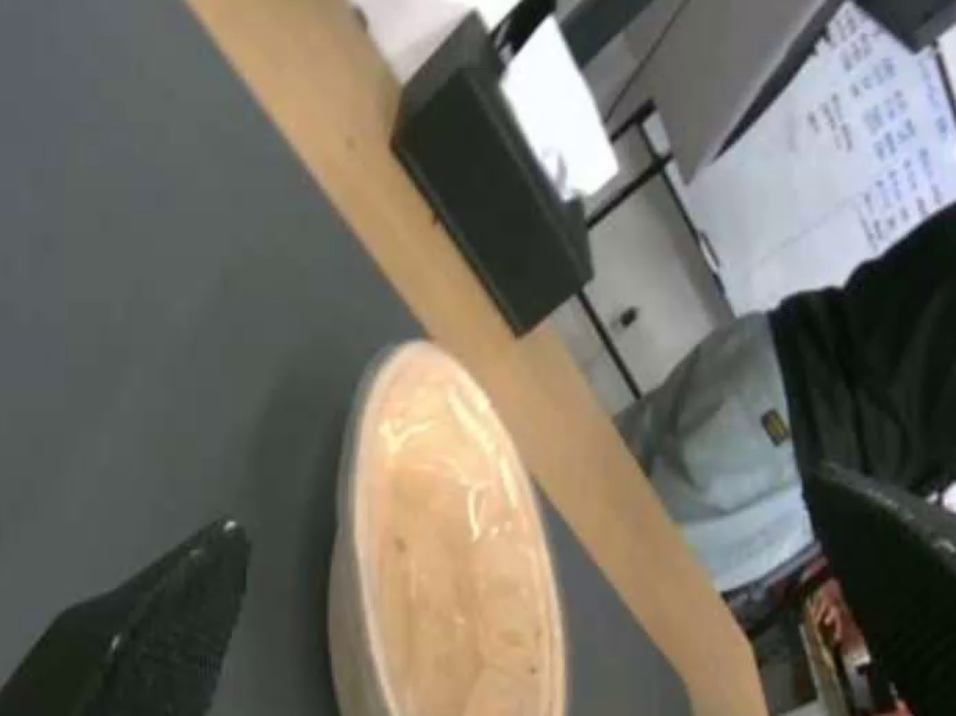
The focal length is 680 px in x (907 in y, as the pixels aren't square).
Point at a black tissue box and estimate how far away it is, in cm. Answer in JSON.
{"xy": [458, 140], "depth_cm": 60.5}
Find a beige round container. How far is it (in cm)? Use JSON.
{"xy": [448, 636], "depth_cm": 35.8}
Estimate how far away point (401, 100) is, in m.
0.673
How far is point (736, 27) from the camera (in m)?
1.532
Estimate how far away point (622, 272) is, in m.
2.976
